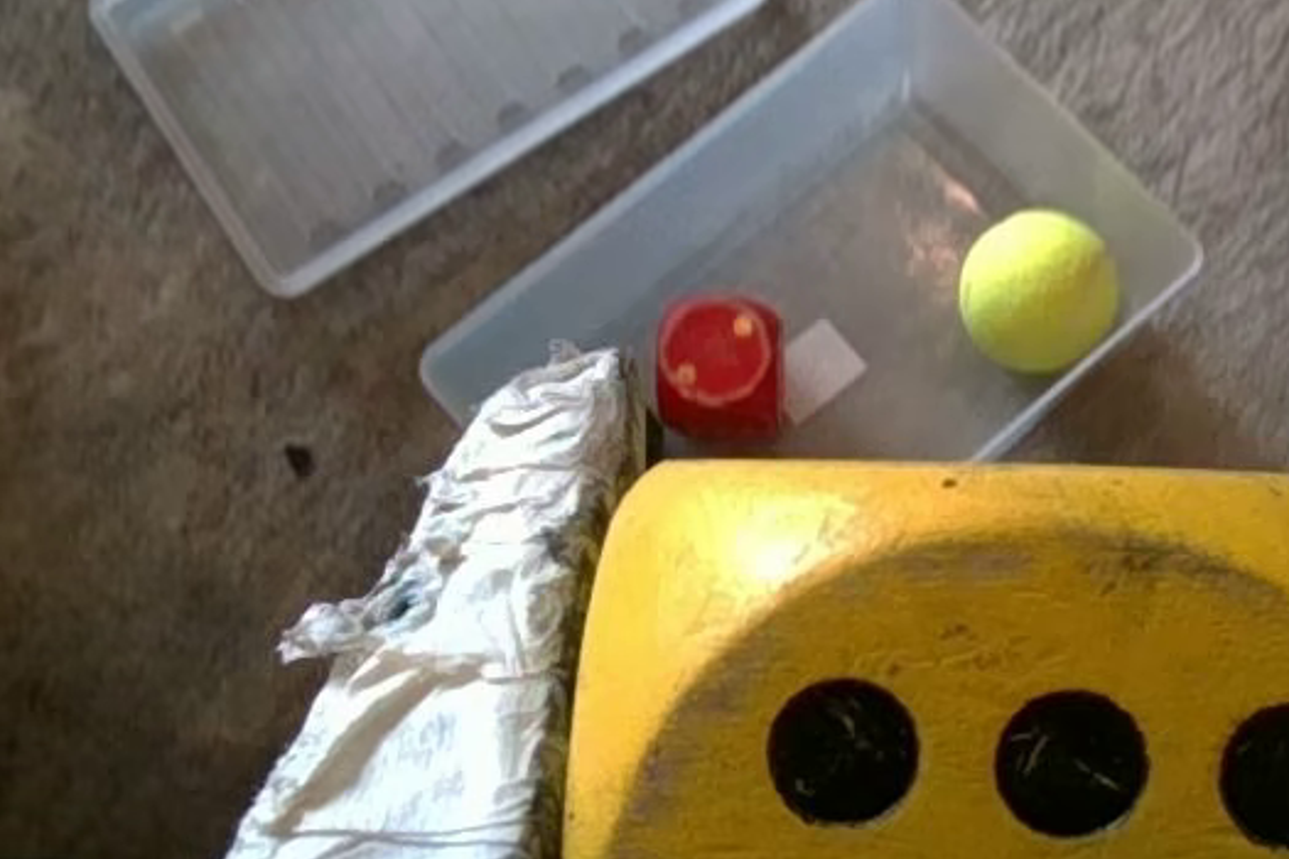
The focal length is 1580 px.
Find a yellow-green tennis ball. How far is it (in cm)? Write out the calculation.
Location: (1034, 295)
Edge pixels: (980, 349), (1094, 234)
Span in pixels = sqrt((1094 - 980)**2 + (349 - 234)**2) = 162 px
Real span ~ 6.6 cm
Depth = focal length * real span / span in pixels = 1580 * 6.6 / 162 = 64.4 cm
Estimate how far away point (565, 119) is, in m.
0.729
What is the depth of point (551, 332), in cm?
64.8
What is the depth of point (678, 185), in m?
0.678
